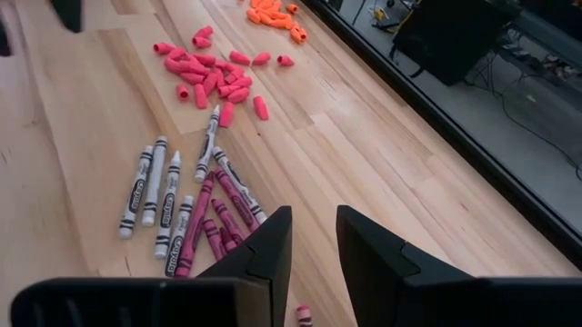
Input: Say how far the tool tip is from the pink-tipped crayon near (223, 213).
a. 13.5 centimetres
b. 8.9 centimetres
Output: a. 13.5 centimetres
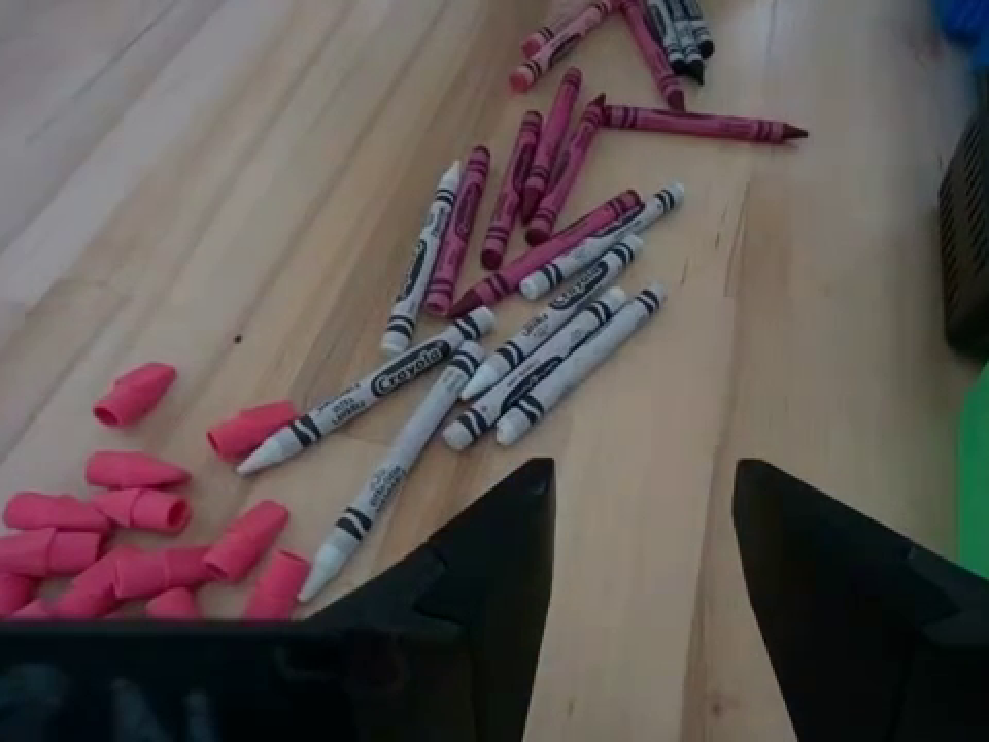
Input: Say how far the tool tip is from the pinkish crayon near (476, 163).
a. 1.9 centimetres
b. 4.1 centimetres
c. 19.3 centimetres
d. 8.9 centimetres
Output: c. 19.3 centimetres
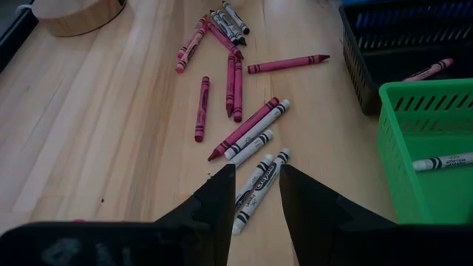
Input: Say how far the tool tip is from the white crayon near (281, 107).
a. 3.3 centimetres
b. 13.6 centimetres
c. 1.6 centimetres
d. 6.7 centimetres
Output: b. 13.6 centimetres
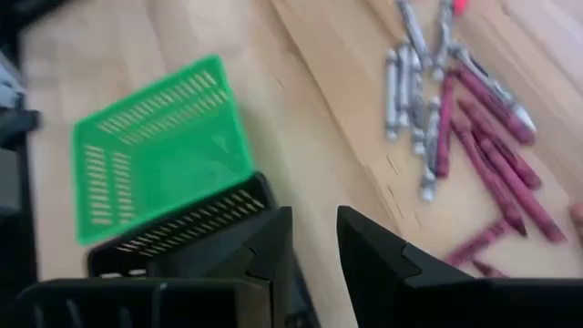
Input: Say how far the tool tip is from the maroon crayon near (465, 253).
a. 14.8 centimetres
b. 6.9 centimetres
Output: a. 14.8 centimetres
